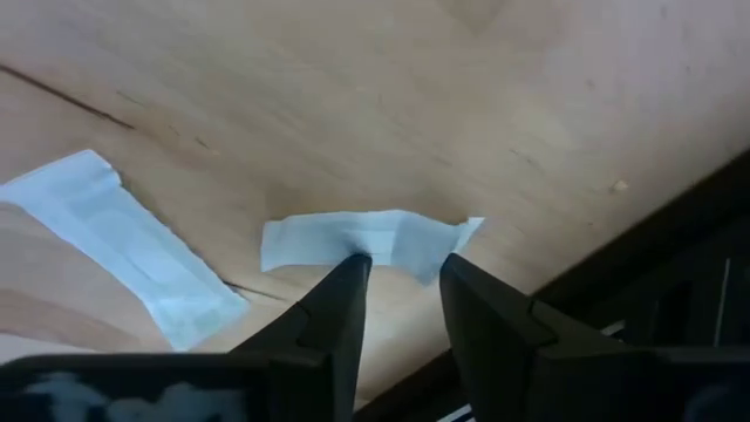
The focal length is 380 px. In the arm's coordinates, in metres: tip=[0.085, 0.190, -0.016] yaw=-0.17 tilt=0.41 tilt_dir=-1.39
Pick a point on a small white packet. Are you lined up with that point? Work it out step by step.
Small white packet: at (407, 240)
Spot straight below the gripper: (410, 276)
Offset right in the picture ≈ -0.003 m
Offset up in the picture ≈ 0.018 m
Picture right, in the arm's axes = (cos(yaw), sin(yaw)) = (cos(-0.17), sin(-0.17)) = (0.986, -0.169)
Picture up, in the arm's axes = (-sin(yaw), cos(yaw)) = (0.169, 0.986)
Move = offset right × picture right + offset up × picture up = -0.003 × (0.986, -0.169) + 0.018 × (0.169, 0.986) = (0.000, 0.018) m
Goal = tip + move = (0.085, 0.190) + (0.000, 0.018) = (0.085, 0.208) m
Length of the move = √(0.000² + 0.018²) = 0.018 m
Lined up (within 0.02 m)? 0.018 < 0.02, so yes
